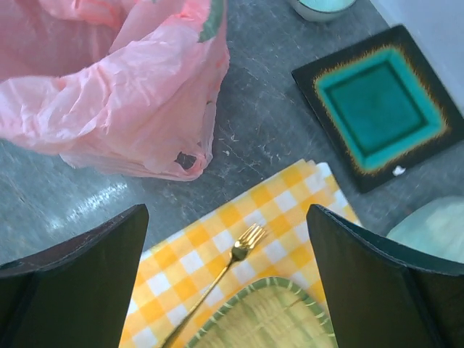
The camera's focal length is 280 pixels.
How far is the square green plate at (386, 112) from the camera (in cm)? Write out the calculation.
Real span: about 20.5 cm
Edge pixels: (348, 47), (417, 163)
Span in pixels = sqrt((417 - 348)^2 + (163 - 47)^2) = 135 px
Distance = focal length * real span / span in pixels = 280 * 20.5 / 135 = 42.5 cm
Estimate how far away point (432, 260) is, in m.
0.079
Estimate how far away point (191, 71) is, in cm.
20.7
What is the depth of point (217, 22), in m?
0.215
